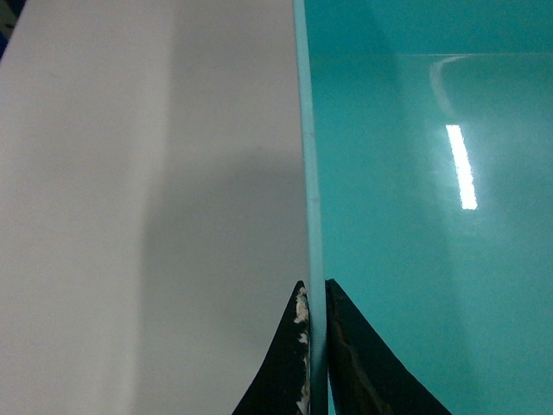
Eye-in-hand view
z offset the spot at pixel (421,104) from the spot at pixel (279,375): 155 millimetres.
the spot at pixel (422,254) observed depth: 191 millimetres.
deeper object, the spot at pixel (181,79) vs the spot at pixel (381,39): The spot at pixel (181,79).
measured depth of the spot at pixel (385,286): 185 millimetres.
